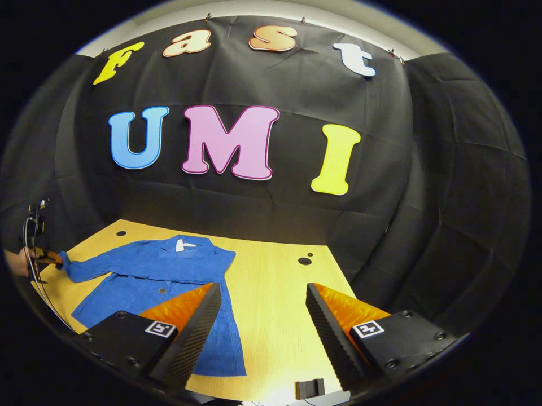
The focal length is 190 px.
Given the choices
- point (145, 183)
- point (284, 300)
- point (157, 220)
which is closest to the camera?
point (284, 300)

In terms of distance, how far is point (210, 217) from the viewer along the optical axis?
0.759 m

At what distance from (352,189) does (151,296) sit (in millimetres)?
845

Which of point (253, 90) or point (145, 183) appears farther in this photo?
point (145, 183)

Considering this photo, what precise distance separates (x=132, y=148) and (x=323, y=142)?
2.668 ft

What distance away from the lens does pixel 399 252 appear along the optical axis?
676 millimetres

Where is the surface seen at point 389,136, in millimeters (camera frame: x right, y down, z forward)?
(527, -332, 616)

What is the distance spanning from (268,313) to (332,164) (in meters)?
0.624

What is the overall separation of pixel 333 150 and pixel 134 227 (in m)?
1.007

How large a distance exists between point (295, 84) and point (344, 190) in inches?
20.78

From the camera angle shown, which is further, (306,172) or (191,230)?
(191,230)

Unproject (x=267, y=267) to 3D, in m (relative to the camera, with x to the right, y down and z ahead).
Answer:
(-0.009, 0.267, 0.626)

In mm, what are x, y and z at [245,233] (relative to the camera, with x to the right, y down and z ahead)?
(-113, 159, 801)

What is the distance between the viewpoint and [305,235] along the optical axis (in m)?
0.814

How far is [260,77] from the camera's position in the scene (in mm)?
525

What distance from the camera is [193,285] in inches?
17.36

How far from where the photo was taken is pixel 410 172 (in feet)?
2.180

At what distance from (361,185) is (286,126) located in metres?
0.415

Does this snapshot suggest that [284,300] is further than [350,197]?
No

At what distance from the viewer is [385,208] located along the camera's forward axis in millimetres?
747

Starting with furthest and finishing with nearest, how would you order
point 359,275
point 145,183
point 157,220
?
point 359,275, point 157,220, point 145,183

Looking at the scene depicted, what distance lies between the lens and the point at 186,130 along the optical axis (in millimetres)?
593

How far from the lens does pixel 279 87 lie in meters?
0.546
